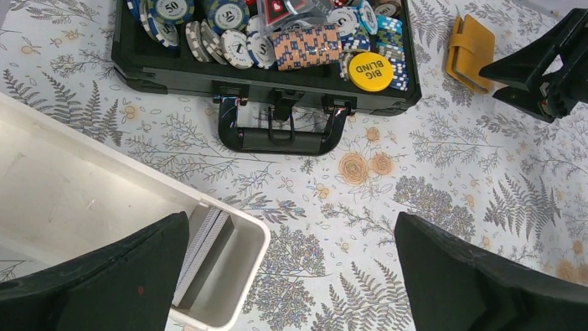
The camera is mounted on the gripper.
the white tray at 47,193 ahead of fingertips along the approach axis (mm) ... 108
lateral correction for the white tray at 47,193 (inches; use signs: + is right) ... -8.6
